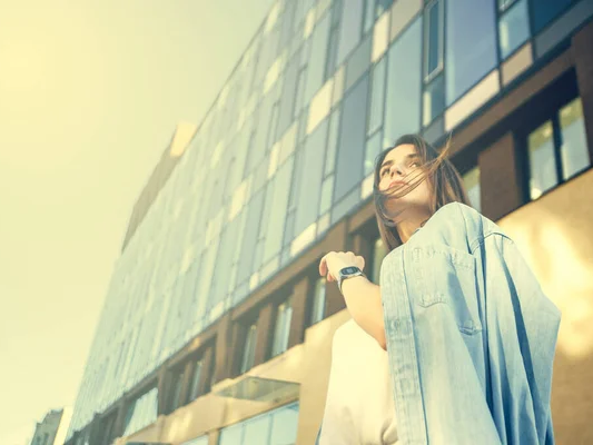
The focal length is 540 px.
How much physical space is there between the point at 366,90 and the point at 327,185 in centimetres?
256

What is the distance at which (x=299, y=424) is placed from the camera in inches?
460

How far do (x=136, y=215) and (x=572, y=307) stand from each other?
54.6 m

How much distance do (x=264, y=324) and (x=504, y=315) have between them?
48.6 ft

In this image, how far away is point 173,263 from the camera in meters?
29.2

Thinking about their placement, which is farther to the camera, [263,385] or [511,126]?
[263,385]

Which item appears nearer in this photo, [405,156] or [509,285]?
[509,285]

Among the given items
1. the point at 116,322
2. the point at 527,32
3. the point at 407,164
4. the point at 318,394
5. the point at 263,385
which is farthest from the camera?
the point at 116,322

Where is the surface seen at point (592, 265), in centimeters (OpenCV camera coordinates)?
(320, 46, 580)

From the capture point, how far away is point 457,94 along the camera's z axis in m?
9.67

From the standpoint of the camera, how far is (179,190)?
34.5 m

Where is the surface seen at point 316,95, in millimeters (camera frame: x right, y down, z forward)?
(628, -3992, 16975)

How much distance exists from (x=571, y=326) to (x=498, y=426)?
5095 millimetres

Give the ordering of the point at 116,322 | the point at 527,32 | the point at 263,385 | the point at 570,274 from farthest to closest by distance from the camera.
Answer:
the point at 116,322 → the point at 263,385 → the point at 527,32 → the point at 570,274

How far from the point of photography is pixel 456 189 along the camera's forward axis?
7.99 feet

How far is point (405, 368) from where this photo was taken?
1520 millimetres

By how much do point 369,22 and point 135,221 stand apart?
4527 cm

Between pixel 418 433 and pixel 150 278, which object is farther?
pixel 150 278

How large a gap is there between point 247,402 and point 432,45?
33.7ft

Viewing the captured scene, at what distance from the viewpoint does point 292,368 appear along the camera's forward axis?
1290 centimetres

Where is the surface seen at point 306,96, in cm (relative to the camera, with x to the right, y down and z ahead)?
(33, -415, 1779)

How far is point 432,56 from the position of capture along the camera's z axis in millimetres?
10873

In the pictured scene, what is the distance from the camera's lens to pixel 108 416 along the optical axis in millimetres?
32311
